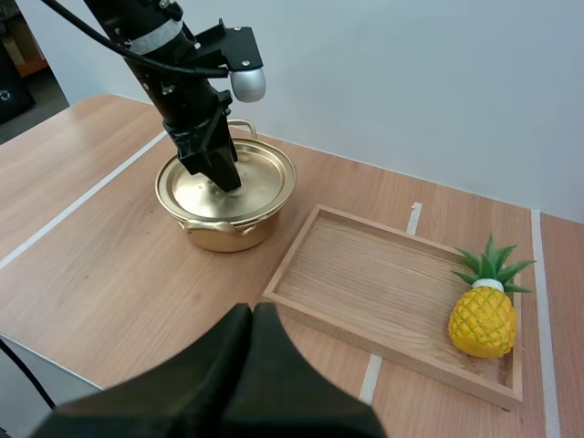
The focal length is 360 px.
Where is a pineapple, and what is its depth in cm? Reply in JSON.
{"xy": [484, 317], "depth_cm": 32.7}
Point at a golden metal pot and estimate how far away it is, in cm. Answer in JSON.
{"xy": [234, 221], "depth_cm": 38.4}
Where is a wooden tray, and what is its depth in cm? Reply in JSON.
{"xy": [374, 285], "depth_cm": 41.6}
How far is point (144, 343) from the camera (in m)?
0.365
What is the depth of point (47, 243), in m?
0.452
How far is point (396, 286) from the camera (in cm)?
41.5
